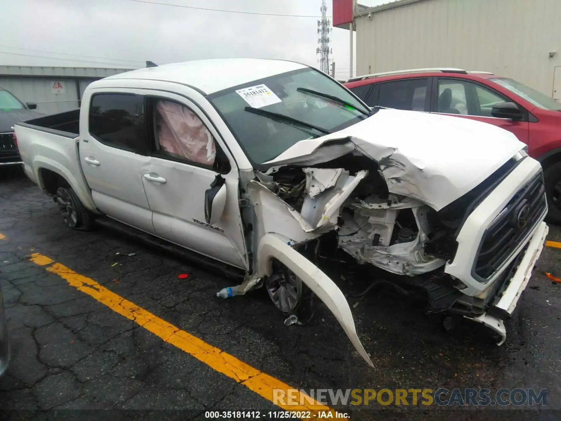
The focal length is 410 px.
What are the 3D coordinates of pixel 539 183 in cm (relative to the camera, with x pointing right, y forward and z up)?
(188, 300, 20)

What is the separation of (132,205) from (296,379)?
2.36 m

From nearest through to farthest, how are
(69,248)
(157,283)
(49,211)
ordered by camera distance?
1. (157,283)
2. (69,248)
3. (49,211)

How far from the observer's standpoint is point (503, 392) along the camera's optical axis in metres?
2.32

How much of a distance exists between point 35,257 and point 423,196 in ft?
13.7

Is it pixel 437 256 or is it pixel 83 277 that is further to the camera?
pixel 83 277

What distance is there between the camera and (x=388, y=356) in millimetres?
2664

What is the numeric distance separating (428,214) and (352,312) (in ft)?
3.35

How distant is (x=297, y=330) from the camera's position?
2.97 metres

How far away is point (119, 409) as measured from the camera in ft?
7.77

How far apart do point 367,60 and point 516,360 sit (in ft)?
32.5

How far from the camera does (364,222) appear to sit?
2.72 metres

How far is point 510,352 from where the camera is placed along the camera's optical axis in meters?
2.62

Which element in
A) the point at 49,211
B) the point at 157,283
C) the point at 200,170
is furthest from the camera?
the point at 49,211

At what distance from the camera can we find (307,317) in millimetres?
3008

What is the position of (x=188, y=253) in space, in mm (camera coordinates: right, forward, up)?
(-809, 3656, -375)

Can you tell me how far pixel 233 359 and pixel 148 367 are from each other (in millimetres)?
555

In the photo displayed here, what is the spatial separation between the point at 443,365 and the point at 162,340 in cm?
190

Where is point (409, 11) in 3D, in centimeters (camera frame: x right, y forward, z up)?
(303, 970, 466)

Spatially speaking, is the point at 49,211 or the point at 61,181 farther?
the point at 49,211

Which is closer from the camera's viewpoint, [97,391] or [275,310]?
[97,391]

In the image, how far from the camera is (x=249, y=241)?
3055mm

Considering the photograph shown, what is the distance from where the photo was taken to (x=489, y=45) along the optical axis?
29.1ft
